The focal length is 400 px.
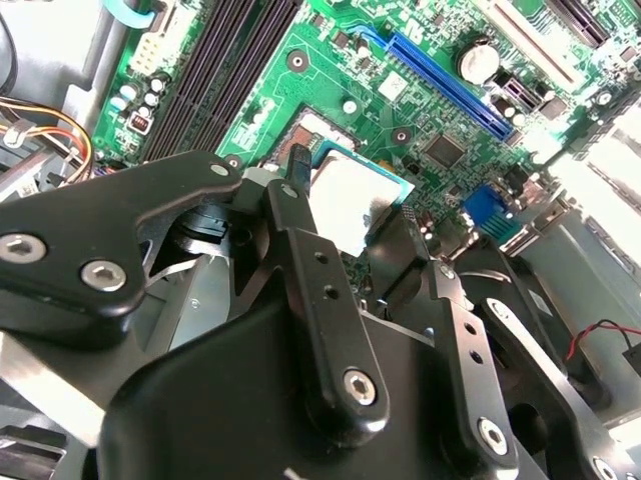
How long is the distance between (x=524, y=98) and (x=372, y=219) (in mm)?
132

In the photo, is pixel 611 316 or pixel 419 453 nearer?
pixel 419 453

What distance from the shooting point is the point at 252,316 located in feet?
0.25

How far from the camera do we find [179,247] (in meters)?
0.10

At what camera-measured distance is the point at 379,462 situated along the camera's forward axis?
0.206 ft

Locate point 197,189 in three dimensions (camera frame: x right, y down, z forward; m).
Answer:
(-0.029, -0.012, 0.096)

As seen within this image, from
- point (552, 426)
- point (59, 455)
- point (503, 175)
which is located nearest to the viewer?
point (552, 426)

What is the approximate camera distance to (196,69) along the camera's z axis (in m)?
0.21

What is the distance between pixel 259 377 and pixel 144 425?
1.9 cm

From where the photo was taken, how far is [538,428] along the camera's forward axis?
100 millimetres

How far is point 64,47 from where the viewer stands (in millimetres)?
223

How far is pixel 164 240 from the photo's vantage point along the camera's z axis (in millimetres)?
103

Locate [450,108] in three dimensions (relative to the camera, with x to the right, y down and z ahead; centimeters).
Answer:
(7.6, -7.6, 23.0)

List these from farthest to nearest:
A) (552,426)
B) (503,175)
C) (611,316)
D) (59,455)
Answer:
(503,175) > (59,455) > (611,316) > (552,426)

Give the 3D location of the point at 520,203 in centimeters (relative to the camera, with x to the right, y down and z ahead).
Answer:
(12.3, -2.1, 24.0)

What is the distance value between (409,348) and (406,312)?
0.100 feet

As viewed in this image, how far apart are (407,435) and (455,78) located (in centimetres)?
20.0

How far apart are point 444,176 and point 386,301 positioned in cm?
14.8

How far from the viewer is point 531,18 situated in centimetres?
19.9

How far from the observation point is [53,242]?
6.5 cm

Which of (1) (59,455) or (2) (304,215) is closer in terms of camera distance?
(2) (304,215)

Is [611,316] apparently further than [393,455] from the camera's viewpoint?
Yes

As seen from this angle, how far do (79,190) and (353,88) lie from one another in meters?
0.18
